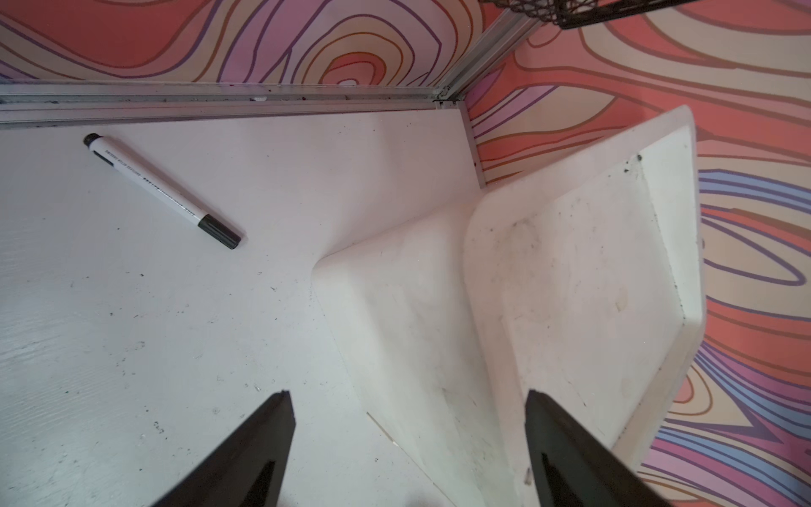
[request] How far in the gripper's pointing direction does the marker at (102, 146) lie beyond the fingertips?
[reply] ~0.200 m
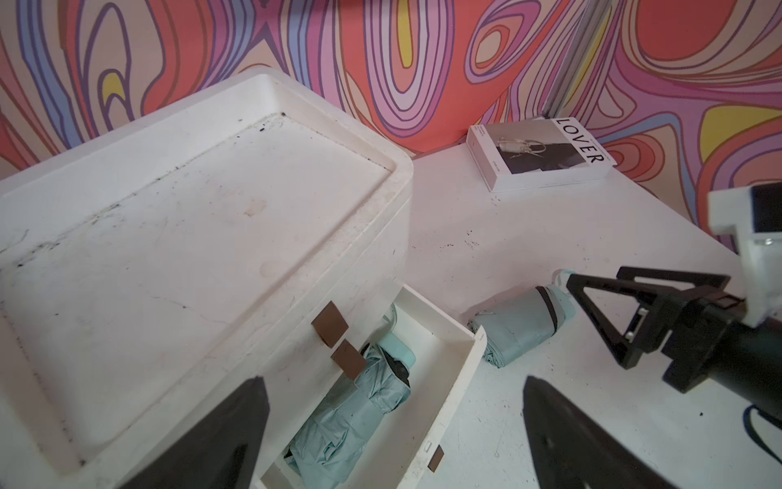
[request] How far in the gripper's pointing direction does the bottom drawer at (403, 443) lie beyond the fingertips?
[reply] ~0.123 m
